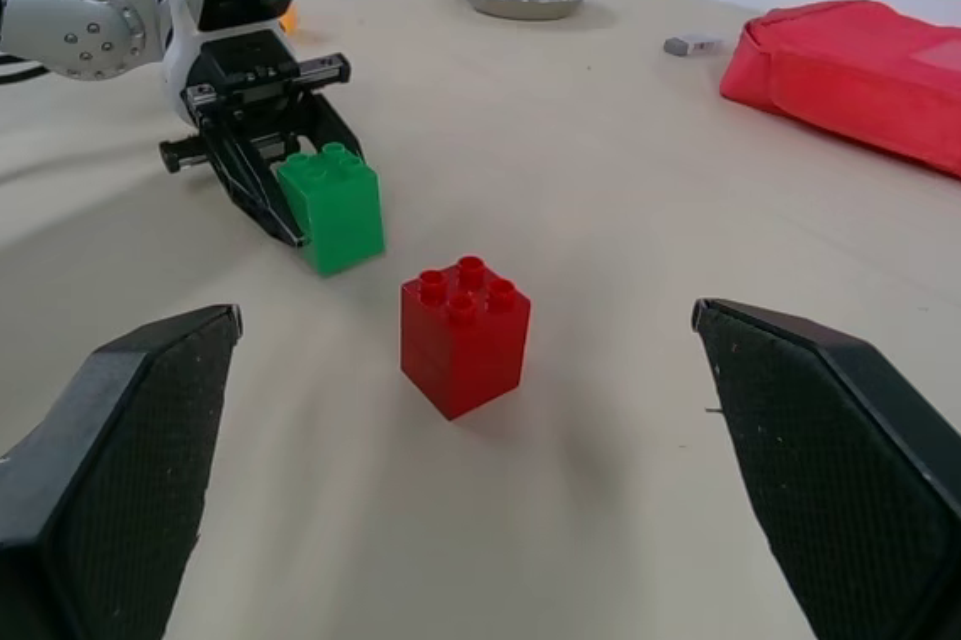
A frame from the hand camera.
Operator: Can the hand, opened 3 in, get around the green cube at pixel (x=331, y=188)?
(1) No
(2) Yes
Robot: 2
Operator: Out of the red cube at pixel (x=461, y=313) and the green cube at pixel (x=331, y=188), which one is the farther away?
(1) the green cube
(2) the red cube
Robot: 1
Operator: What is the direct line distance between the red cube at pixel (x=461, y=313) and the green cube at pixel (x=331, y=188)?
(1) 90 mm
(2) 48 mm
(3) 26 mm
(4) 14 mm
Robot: 1
